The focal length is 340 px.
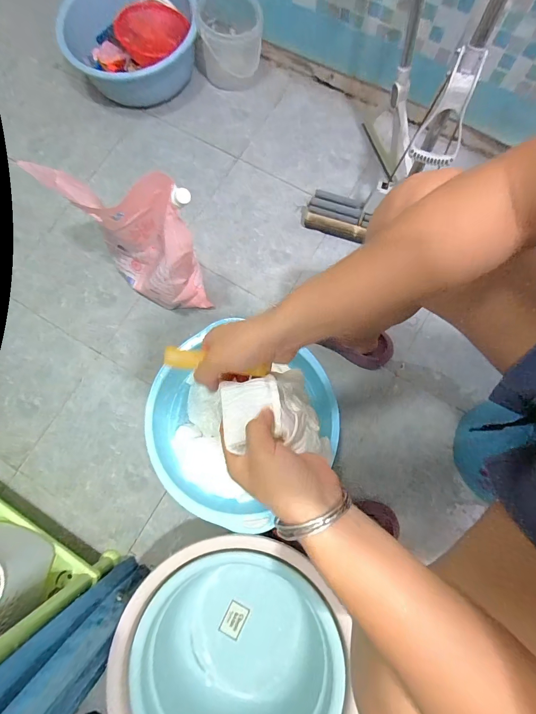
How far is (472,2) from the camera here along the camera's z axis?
660 mm

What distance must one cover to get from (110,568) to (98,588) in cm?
8.4

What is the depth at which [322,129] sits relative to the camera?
2.998 feet

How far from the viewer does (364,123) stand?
2.892ft

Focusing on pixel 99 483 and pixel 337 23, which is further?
pixel 337 23

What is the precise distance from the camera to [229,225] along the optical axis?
0.863 meters

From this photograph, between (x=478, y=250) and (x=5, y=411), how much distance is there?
0.933m

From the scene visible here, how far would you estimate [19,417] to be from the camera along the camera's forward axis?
76.7 cm

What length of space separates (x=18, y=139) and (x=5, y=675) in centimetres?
114.5

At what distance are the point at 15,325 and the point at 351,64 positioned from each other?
109.3cm

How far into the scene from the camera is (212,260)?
2.745 feet

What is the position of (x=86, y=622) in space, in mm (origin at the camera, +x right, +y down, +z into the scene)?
(-261, 382, 492)

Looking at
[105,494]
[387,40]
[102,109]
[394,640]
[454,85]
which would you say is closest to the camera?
[394,640]

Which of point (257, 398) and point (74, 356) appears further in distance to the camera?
point (74, 356)

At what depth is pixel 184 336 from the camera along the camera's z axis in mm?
808

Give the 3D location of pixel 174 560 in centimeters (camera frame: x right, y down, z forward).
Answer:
(-15.3, 33.6, 56.3)

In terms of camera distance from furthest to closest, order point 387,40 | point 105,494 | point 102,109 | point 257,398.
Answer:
point 102,109, point 387,40, point 105,494, point 257,398

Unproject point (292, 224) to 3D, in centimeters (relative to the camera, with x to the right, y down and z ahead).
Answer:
(6.1, -33.0, 85.0)

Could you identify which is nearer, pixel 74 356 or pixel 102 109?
pixel 74 356

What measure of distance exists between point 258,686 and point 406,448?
526mm

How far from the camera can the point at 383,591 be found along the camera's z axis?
232 millimetres

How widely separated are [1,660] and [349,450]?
0.603 metres

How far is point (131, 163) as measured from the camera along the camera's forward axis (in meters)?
0.897
